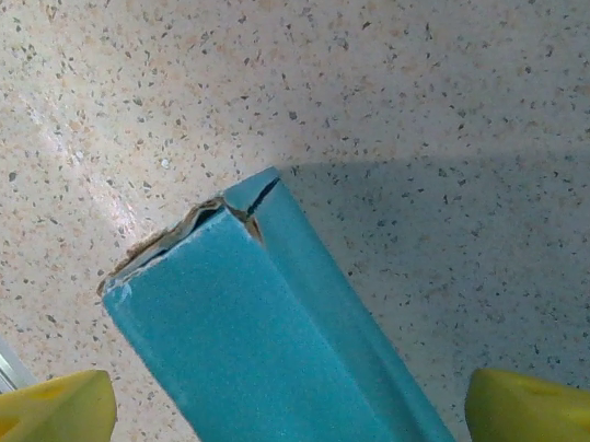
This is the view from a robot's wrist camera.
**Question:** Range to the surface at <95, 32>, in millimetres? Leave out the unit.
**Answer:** 189

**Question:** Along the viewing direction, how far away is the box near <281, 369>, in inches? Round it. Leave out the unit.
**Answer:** 3

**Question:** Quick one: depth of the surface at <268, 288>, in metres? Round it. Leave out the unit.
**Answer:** 0.07

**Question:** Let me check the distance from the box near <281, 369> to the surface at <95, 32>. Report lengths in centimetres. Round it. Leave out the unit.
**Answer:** 18

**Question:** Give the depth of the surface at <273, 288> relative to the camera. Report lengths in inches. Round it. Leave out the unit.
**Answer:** 3

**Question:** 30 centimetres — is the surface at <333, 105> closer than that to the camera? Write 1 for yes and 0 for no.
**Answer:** 1

